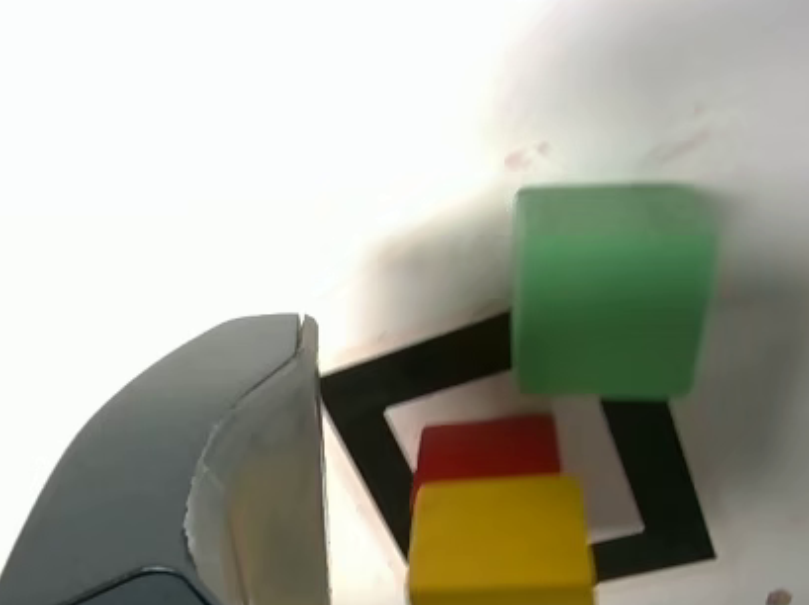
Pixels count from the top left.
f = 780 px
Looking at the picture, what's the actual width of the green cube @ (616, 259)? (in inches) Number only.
1.6

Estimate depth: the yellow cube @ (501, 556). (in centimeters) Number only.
17.4

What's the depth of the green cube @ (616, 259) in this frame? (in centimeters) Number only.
16.6

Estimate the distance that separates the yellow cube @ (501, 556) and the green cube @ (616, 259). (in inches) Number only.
2.8

